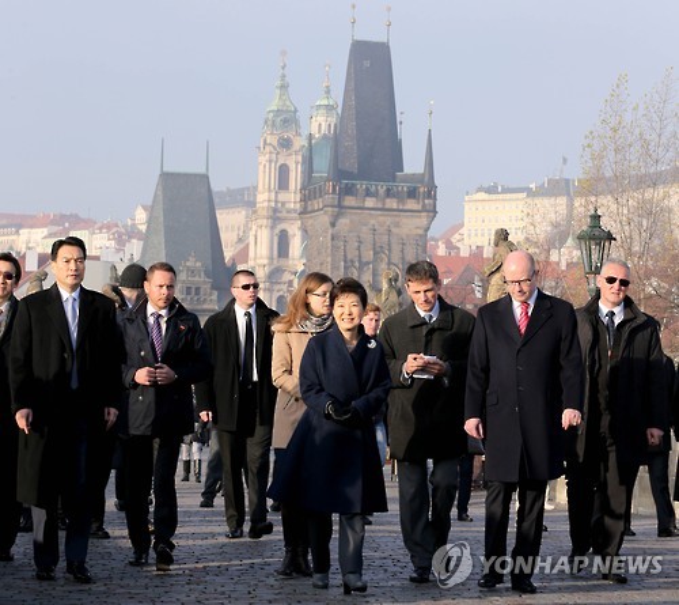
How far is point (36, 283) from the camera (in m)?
27.000
